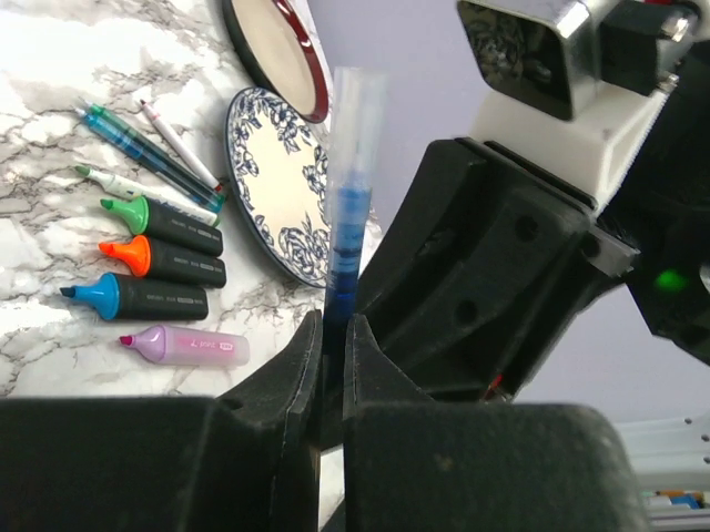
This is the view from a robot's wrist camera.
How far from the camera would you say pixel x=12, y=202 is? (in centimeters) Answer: 21.9
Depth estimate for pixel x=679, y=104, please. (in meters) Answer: 0.157
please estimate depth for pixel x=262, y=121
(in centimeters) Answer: 45.2
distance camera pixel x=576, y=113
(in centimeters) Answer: 13.0
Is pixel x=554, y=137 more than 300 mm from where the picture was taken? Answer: No
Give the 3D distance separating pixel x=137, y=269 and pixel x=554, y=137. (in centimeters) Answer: 23.7
